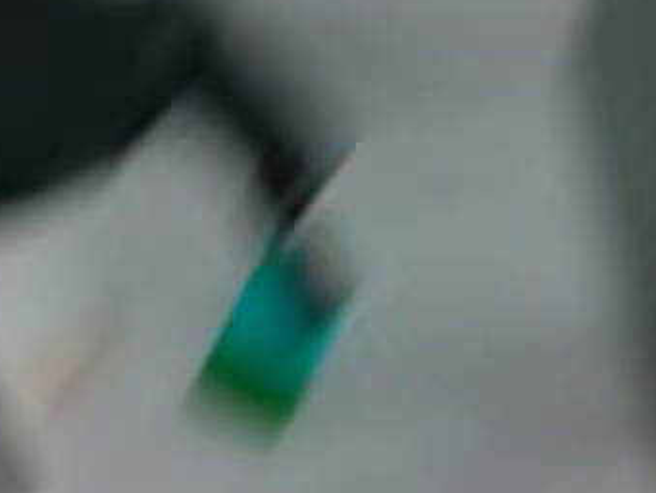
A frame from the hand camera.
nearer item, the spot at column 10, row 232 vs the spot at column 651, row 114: the spot at column 651, row 114
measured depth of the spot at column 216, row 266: 40.0 cm
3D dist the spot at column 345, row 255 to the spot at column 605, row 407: 10.0 cm
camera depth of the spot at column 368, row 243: 40.5 cm
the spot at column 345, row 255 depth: 40.3 cm
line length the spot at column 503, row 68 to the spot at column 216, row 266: 13.1 cm
